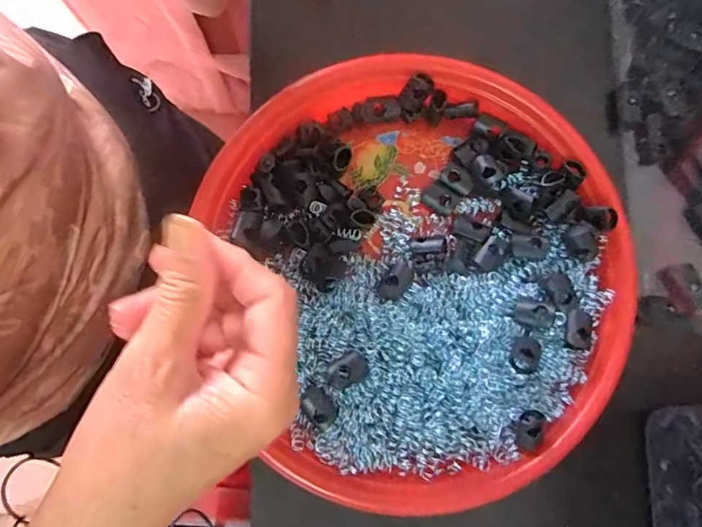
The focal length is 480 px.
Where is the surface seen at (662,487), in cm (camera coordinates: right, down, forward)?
(17.3, 12.4, 26.4)

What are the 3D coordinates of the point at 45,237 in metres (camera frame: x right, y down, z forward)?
(-0.183, -0.015, 0.287)

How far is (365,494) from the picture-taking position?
0.24 meters

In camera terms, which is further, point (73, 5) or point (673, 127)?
point (73, 5)

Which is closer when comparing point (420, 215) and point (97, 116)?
point (420, 215)

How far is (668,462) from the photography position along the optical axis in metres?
0.26

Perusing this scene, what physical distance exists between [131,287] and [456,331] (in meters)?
0.23

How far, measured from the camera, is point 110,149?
340mm

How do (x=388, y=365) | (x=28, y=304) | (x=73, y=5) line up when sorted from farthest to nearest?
1. (x=73, y=5)
2. (x=28, y=304)
3. (x=388, y=365)

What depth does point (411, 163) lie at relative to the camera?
285mm

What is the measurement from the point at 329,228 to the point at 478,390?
4.67 inches

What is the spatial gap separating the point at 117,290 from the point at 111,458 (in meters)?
0.19

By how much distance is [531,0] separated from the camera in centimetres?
31.6

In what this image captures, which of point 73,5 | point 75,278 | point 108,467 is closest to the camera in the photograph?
point 108,467

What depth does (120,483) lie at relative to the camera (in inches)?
6.35

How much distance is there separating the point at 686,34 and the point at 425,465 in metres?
0.30

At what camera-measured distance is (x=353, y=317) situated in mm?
258

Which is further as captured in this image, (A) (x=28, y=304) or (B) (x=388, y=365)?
(A) (x=28, y=304)

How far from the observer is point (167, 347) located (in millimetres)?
171

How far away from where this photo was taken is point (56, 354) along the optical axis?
320 millimetres

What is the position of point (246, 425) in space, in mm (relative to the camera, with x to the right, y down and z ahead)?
(-37, 58, 171)

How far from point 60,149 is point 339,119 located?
17.7cm
